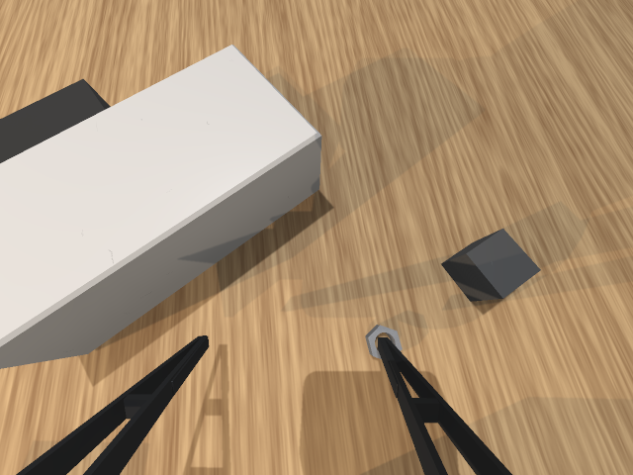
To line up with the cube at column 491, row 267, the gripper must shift right.
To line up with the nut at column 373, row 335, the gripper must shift right.
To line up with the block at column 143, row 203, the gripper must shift left.
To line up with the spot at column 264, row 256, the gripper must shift left.
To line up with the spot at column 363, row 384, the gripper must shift right.
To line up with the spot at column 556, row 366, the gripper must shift right.
